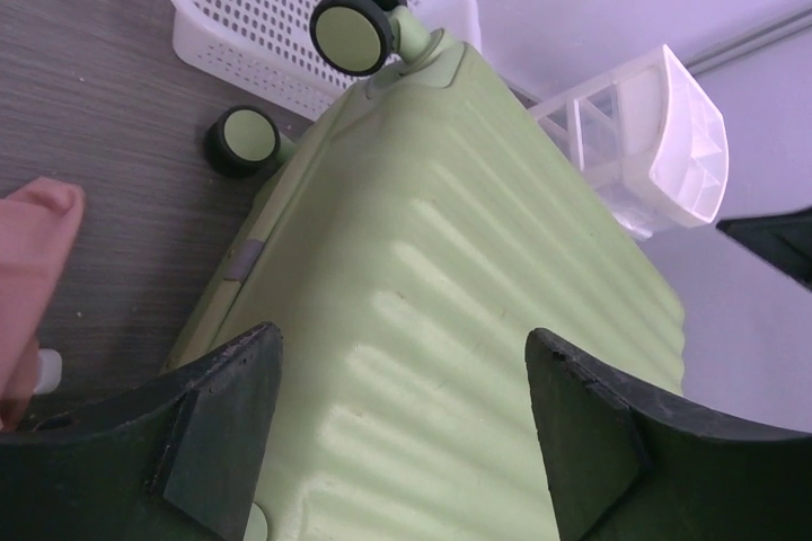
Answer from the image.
Of two statements, 'the black wheel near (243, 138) is left of the centre' and 'the black wheel is right of the centre', which is true, the second or the first?
Answer: the first
Suppose the luggage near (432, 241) leans over sideways onto the black wheel. Which side of the luggage should be propped, left or right, camera's view?
Answer: left
If a robot cleared objects in order of distance from the camera, farthest first, would the black wheel be cleared before the luggage?
Answer: yes
If two balls were rolled at equal speed straight from the camera, one to the luggage and one to the black wheel, which object would be hit first, the black wheel or the luggage?
Answer: the luggage
